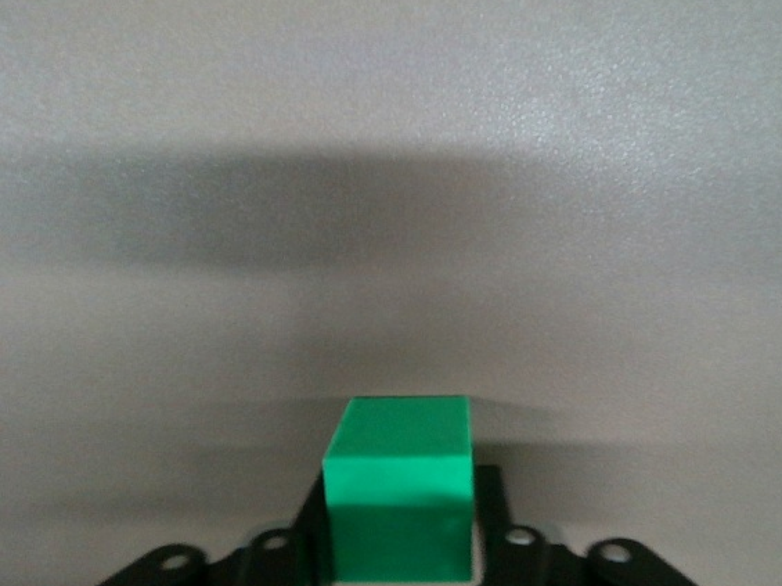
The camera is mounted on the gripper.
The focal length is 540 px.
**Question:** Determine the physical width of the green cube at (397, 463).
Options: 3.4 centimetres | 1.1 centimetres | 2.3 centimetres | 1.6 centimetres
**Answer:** 3.4 centimetres

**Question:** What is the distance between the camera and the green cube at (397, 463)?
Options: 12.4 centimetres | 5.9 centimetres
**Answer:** 12.4 centimetres

